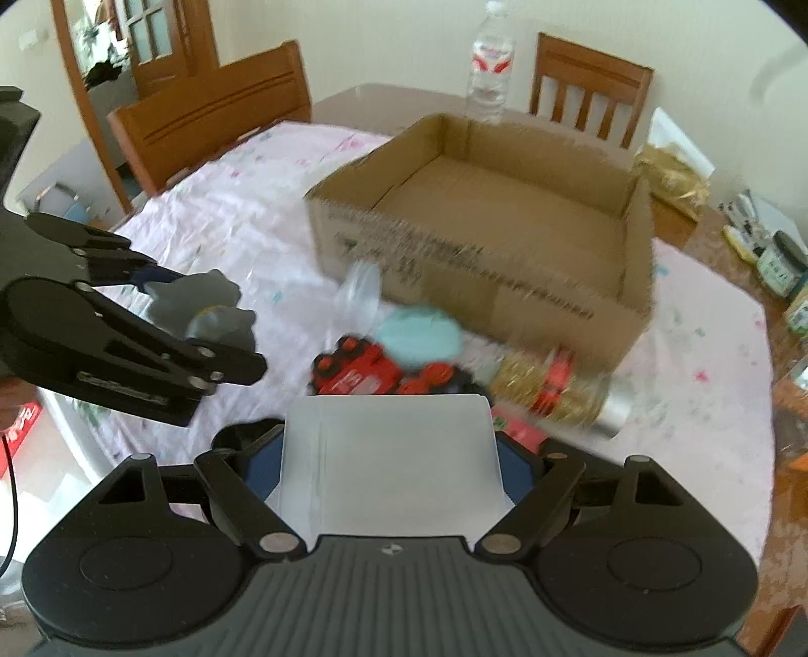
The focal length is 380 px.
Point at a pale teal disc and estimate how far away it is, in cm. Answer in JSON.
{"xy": [418, 335], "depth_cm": 24.8}
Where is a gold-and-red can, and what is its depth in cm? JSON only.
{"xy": [550, 389], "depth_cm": 20.5}
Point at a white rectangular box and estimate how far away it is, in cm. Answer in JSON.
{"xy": [391, 460], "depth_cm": 12.4}
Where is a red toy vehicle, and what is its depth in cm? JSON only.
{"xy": [353, 377], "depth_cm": 22.2}
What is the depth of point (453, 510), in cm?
11.4
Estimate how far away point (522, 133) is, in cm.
34.8
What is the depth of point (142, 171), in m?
0.441
